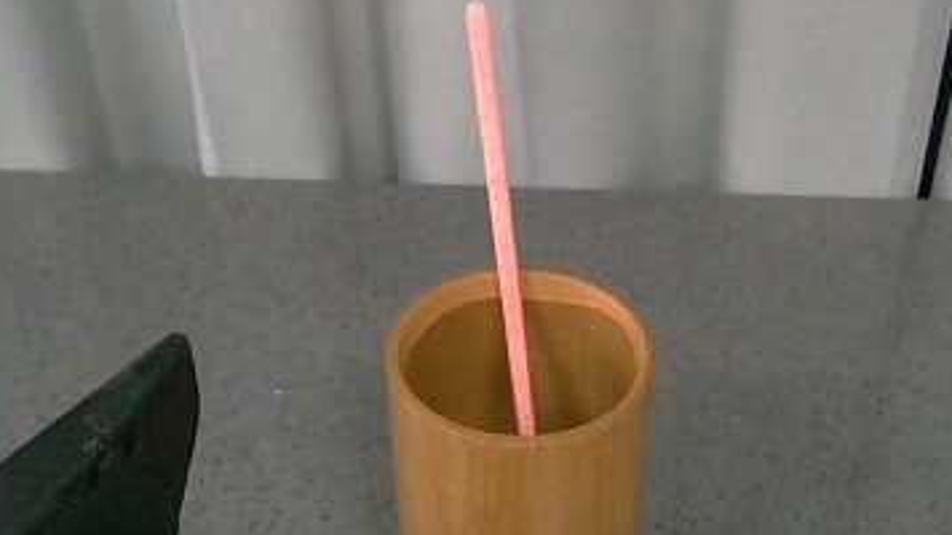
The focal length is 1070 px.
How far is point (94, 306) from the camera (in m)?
0.556
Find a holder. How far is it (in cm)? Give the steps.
Location: (514, 504)
Edges: (399, 494), (640, 494)
Span in the image = 640 − 399 = 241 px
True span ≈ 7.3 cm
Depth = focal length × true span ÷ span in the image = 1070 × 7.3 ÷ 241 = 32.4 cm
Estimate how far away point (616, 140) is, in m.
0.649
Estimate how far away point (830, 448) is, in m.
0.462
